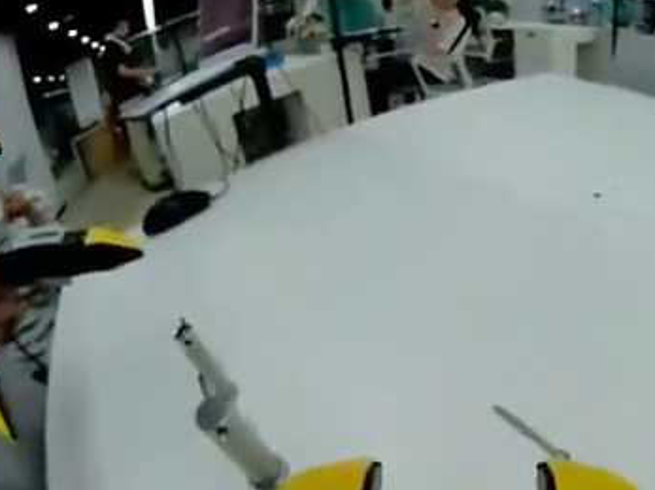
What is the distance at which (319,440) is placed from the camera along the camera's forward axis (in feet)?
0.690

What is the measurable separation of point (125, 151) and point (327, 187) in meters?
4.905

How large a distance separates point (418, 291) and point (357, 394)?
0.327ft

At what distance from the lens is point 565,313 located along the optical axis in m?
0.232

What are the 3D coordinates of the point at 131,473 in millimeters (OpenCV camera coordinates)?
(-149, 146, 221)

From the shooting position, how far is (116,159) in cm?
455.9

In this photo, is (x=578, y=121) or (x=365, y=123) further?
(x=365, y=123)

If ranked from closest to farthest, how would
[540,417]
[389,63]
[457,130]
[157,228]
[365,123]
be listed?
[540,417] → [157,228] → [457,130] → [365,123] → [389,63]

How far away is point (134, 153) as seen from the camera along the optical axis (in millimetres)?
3419

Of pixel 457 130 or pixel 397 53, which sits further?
pixel 397 53

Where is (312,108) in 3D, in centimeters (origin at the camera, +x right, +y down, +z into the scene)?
(-11.3, -73.9, 210.4)

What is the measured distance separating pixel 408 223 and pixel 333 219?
0.086 m

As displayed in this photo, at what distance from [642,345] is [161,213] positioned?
567mm

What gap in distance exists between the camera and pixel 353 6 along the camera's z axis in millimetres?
1690

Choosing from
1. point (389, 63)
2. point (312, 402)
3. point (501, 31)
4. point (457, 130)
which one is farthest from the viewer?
point (501, 31)

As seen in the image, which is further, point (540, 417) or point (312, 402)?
point (312, 402)

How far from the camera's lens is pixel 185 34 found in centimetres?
457.2

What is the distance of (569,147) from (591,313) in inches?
13.00

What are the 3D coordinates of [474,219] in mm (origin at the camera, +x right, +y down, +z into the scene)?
(137, -26, 359)

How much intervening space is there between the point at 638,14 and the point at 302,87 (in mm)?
3775

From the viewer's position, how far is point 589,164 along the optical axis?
405mm

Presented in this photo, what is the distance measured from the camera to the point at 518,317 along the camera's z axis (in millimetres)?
243

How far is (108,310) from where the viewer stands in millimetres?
408
